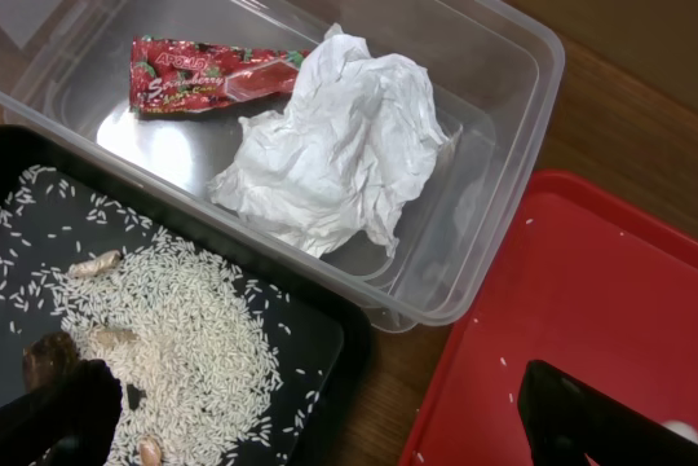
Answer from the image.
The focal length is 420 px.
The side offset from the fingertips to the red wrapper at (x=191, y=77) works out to 0.092 m to the left.
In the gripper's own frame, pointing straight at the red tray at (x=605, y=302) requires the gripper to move down.
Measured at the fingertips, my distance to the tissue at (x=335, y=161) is 0.190 m.
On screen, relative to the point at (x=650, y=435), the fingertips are higher.
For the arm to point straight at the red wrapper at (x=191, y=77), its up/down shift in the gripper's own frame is 0.041 m up.
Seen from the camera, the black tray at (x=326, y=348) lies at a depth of 0.286 m.
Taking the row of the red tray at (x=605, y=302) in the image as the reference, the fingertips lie below it.
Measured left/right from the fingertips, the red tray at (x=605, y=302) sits 0.220 m to the right.
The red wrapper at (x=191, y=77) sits 0.301 m from the camera.
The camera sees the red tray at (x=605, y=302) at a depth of 0.320 m.
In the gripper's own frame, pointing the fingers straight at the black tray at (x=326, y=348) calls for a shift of 0.005 m to the right and 0.124 m down.
